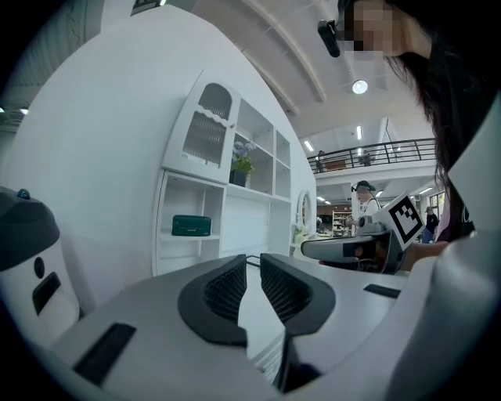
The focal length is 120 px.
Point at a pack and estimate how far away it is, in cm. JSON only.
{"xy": [192, 225], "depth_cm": 44.5}
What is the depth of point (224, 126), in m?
0.554
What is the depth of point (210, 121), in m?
0.499
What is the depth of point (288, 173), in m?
1.059
